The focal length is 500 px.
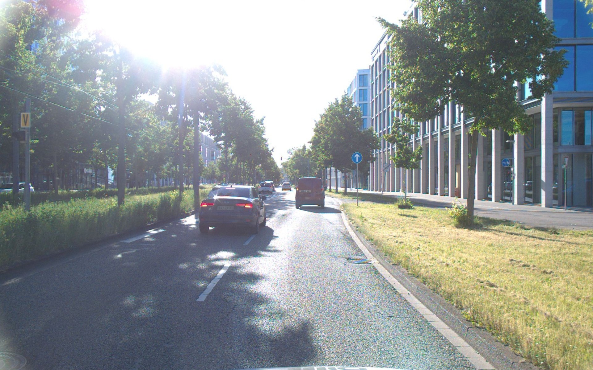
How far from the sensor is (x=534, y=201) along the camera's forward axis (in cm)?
3947

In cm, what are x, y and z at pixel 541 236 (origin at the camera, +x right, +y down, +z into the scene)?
(668, 145, 1389)

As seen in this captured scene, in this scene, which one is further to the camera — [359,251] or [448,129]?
[448,129]

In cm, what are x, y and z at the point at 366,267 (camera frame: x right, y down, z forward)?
(122, 153, 933)

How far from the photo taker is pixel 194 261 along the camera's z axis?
372 inches

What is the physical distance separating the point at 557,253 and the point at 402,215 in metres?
10.5

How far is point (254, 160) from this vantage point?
3025 inches

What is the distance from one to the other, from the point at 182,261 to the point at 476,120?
1196 centimetres

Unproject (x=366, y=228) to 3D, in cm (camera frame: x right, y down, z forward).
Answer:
(192, 131, 1479)

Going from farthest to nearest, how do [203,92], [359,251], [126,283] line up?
1. [203,92]
2. [359,251]
3. [126,283]

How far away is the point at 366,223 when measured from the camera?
53.0 ft

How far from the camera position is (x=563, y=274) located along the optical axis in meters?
7.46

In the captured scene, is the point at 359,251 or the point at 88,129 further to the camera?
the point at 88,129

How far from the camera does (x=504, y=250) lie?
9987 millimetres

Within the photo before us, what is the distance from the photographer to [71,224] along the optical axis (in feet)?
34.2

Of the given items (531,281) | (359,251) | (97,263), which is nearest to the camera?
(531,281)

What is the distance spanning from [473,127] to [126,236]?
11764 millimetres

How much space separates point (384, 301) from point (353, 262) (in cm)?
328

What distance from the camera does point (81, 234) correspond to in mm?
10919

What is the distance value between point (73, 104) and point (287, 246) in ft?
106

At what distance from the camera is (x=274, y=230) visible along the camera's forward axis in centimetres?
1560

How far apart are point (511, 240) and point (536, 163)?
108 ft
